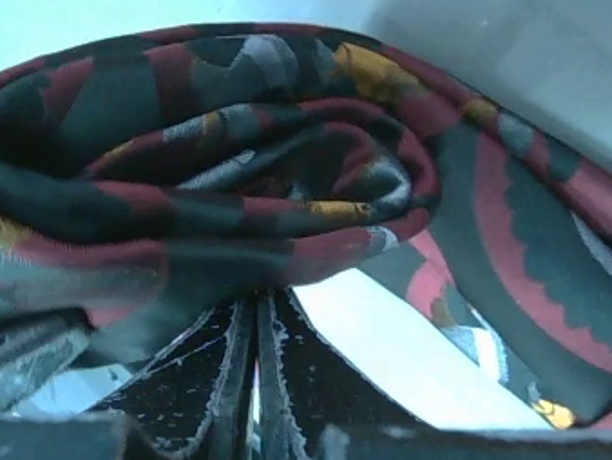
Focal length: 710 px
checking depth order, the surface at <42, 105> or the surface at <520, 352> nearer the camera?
That's the surface at <42, 105>.
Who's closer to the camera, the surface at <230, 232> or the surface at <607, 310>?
the surface at <230, 232>
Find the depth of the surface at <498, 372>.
That's 18.0 cm.
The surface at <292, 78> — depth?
13.4 cm from the camera.
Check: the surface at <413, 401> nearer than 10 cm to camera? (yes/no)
No
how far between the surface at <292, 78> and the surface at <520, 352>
8.2 cm
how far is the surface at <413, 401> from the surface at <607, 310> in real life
Looks like 8.1 cm.
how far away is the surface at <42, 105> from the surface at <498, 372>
The distance is about 12.9 cm.
